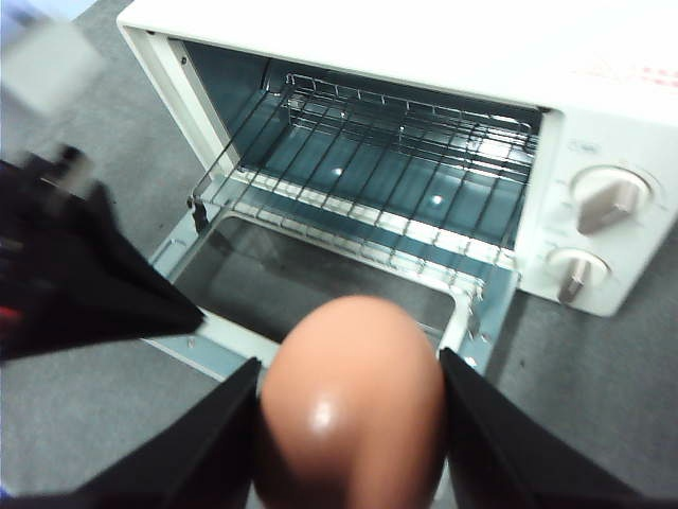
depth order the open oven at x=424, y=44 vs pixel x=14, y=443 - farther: pixel x=14, y=443
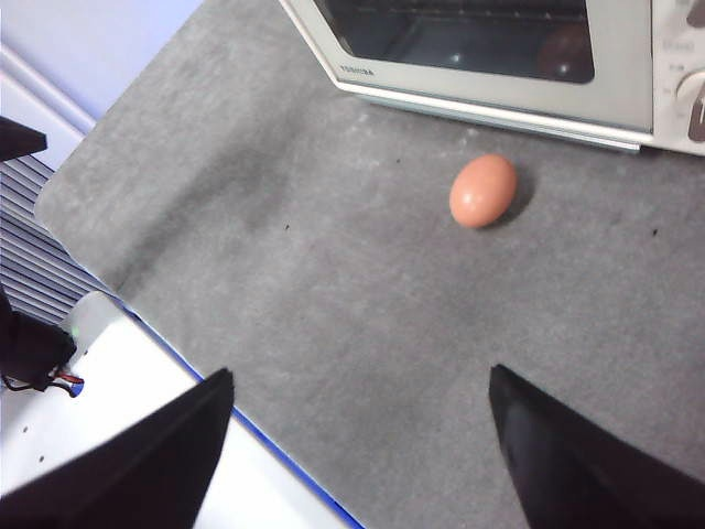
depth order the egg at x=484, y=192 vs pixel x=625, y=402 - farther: the egg at x=484, y=192
